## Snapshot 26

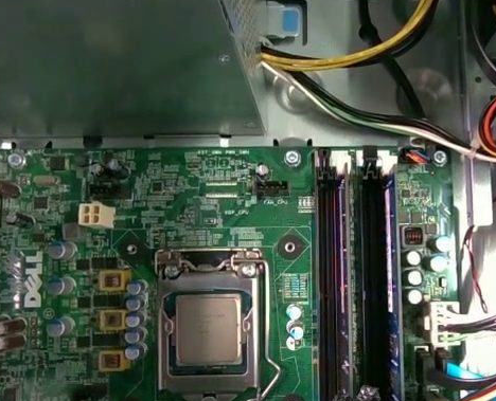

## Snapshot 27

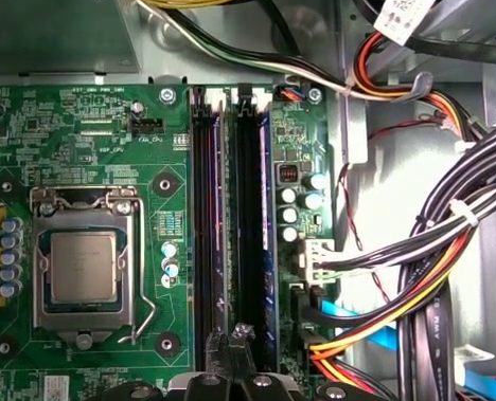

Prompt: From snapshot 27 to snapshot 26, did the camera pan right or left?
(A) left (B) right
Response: (A) left

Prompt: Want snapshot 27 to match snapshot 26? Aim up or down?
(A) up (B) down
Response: (A) up

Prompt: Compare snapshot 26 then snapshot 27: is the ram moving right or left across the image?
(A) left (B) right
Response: (A) left

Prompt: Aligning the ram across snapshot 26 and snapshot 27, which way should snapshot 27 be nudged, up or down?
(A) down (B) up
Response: (A) down

